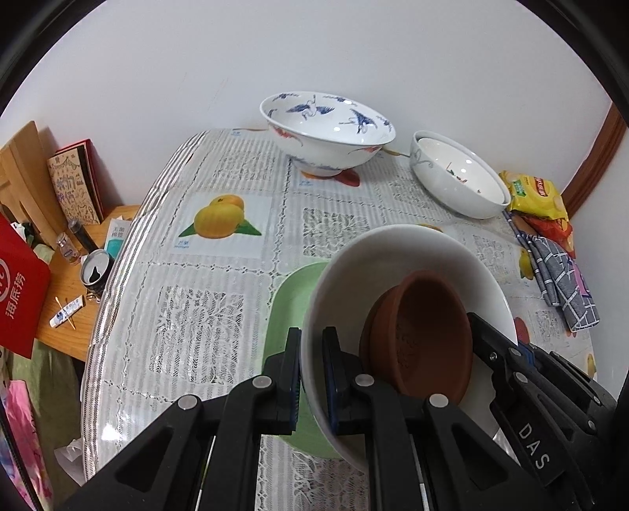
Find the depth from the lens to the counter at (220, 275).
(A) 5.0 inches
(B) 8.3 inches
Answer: B
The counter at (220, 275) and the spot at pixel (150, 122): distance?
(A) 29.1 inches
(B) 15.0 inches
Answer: B
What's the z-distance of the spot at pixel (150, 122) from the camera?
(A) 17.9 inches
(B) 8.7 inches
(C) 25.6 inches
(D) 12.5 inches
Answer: D
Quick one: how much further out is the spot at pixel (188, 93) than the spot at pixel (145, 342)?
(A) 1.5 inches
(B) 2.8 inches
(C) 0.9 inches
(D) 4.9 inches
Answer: D
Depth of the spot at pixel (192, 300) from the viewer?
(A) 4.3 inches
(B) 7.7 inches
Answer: B
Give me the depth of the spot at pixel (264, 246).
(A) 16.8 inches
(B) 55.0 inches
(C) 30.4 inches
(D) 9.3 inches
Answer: D
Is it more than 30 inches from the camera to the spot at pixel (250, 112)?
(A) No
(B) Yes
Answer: A
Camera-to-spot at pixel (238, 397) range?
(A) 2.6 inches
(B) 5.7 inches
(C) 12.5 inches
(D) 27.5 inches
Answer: A
